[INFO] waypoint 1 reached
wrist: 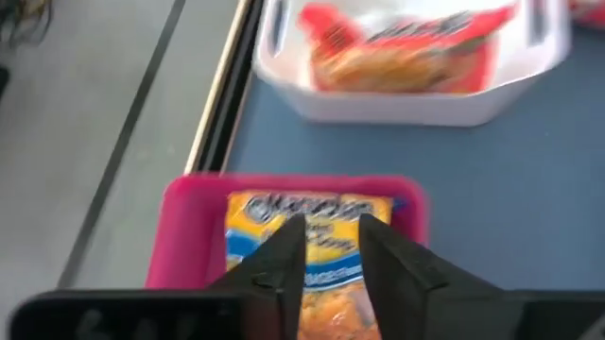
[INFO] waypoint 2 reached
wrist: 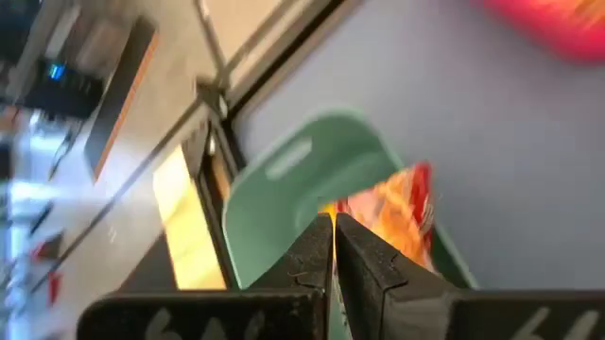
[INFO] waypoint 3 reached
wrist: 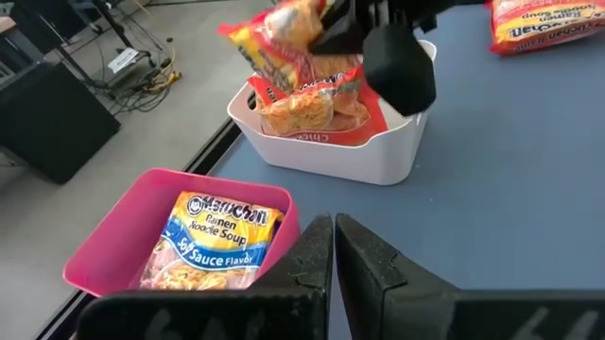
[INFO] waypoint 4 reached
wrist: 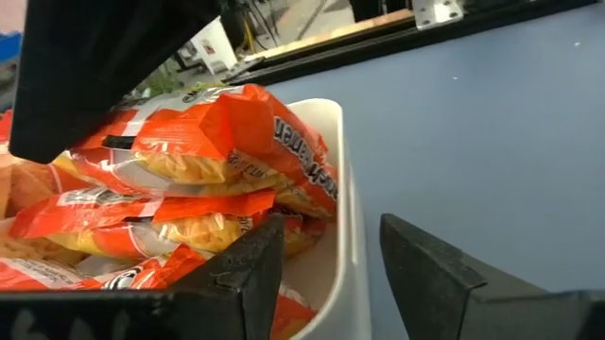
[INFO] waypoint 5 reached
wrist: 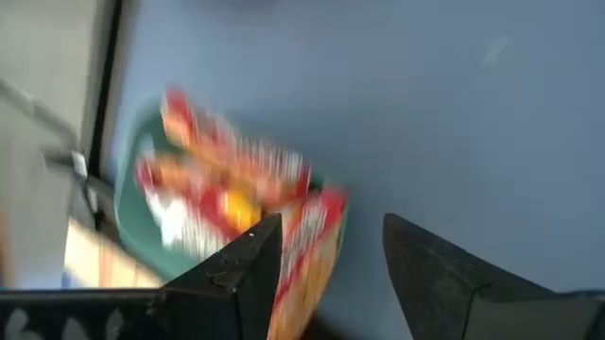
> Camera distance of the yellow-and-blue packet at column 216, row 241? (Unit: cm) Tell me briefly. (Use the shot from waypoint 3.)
Approximately 27.0 centimeters.
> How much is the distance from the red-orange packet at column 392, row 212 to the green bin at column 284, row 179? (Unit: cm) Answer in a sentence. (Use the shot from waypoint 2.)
I get 10.4 centimeters.
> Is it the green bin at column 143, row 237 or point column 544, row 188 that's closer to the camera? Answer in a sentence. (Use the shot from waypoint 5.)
Point column 544, row 188 is nearer.
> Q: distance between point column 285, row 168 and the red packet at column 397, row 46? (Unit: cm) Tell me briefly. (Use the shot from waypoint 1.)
Around 14.5 centimeters, point to point.
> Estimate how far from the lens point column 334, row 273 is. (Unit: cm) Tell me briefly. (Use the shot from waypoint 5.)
Roughly 30.5 centimeters from the viewpoint.
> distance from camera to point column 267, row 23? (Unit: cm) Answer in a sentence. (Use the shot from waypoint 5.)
Point column 267, row 23 sits about 27.9 centimeters away.
